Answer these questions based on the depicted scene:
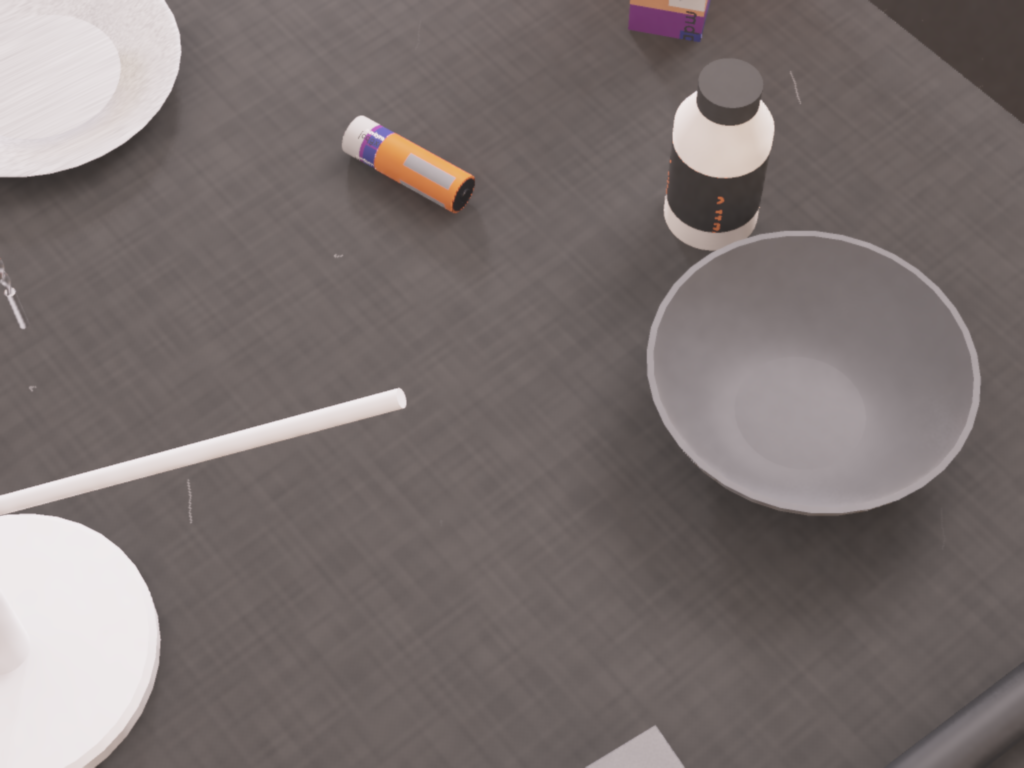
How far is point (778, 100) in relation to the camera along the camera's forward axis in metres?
0.938

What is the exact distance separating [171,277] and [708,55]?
31.3cm

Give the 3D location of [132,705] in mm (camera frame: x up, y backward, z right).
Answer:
(-137, -750, -162)

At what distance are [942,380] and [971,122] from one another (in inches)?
7.21

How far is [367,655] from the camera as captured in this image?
0.775m

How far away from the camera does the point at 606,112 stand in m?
0.934

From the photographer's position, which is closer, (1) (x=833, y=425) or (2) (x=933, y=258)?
(1) (x=833, y=425)

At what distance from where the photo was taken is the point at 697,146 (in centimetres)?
82.9

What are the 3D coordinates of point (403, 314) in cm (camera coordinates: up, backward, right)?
(3.4, -86.8, -5.4)

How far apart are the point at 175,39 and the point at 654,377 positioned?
1.108 feet

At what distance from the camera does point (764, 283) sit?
847 millimetres

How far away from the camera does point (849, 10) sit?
971mm

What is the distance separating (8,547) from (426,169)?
0.907 ft

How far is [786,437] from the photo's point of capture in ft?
2.712

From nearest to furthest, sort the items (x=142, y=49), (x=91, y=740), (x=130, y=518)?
(x=91, y=740), (x=130, y=518), (x=142, y=49)

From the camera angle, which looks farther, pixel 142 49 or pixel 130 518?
pixel 142 49

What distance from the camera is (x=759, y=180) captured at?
85.3cm
